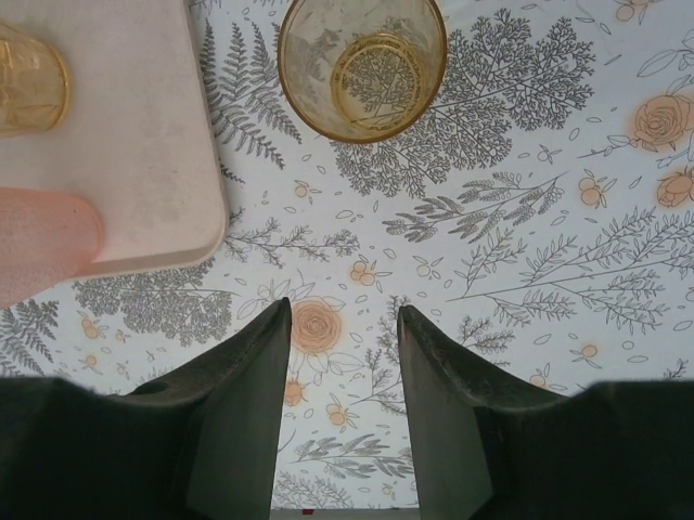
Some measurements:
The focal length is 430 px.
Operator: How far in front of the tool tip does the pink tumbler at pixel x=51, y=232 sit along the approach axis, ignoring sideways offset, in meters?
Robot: Approx. 0.093 m.
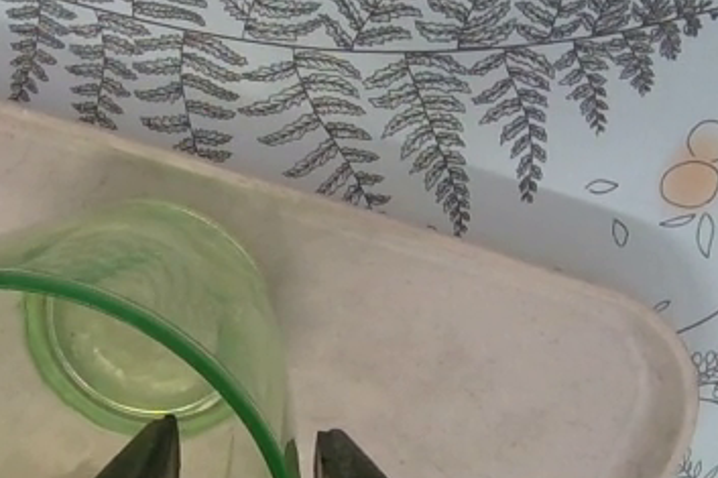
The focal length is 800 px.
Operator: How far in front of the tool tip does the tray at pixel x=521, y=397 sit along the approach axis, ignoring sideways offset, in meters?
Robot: Approx. 0.038 m.
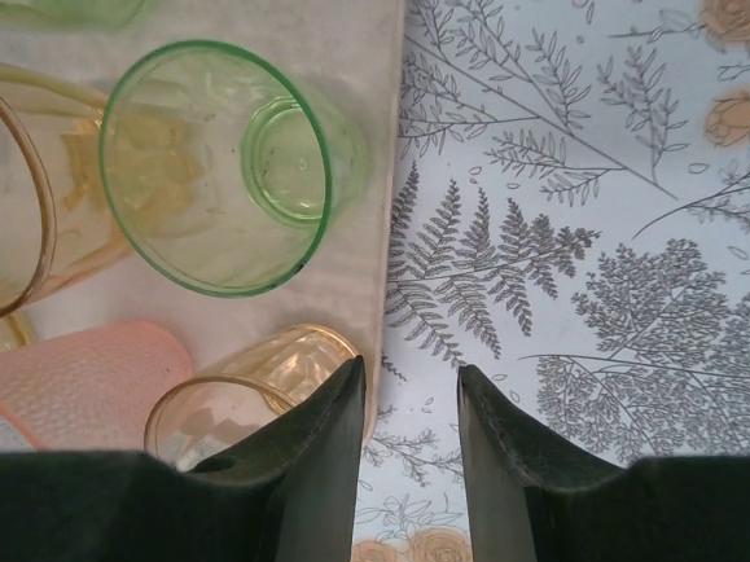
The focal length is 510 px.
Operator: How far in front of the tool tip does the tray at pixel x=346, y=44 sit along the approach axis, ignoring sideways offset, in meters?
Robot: Approx. 0.130 m.
